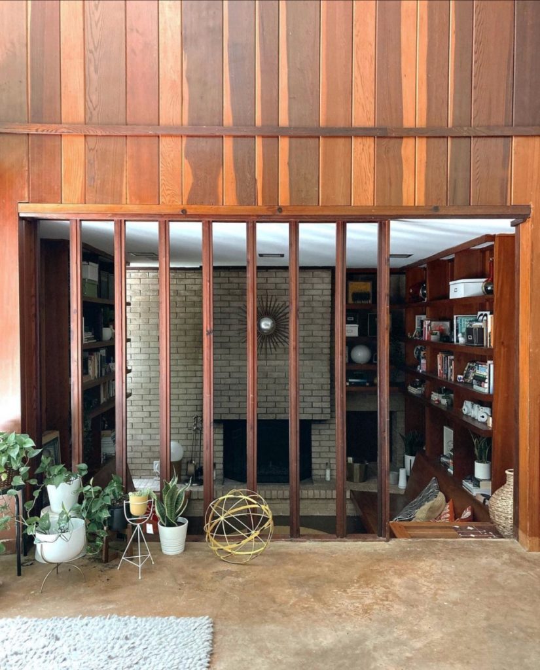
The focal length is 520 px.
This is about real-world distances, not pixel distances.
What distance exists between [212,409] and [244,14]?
2145 mm

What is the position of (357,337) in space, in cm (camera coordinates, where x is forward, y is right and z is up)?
(627, 106, -4)

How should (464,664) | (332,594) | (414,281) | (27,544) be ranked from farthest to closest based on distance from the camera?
(414,281), (27,544), (332,594), (464,664)

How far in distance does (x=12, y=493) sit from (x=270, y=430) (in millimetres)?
4028

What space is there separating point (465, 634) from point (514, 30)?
3.00 metres

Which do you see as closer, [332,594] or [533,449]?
[332,594]

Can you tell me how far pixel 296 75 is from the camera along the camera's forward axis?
111 inches

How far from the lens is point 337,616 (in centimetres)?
224

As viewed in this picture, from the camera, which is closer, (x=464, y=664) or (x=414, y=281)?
(x=464, y=664)

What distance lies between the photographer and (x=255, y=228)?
2910mm

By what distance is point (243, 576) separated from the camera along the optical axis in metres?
2.58

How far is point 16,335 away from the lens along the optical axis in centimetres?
282

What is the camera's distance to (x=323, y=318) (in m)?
6.20

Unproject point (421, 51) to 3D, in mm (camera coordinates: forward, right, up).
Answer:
(2816, 821, 1535)

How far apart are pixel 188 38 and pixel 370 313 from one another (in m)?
4.19

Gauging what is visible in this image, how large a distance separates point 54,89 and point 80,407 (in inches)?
68.1

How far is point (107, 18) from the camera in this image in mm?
2779

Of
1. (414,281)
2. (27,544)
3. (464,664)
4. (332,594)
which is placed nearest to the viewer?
(464,664)

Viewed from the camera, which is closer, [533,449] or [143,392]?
[533,449]

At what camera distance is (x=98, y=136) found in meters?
2.81

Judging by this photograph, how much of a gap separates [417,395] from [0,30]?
4.79 meters

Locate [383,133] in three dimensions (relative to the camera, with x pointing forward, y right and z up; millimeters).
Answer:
(2828, 615, 1097)

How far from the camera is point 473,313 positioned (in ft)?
14.8
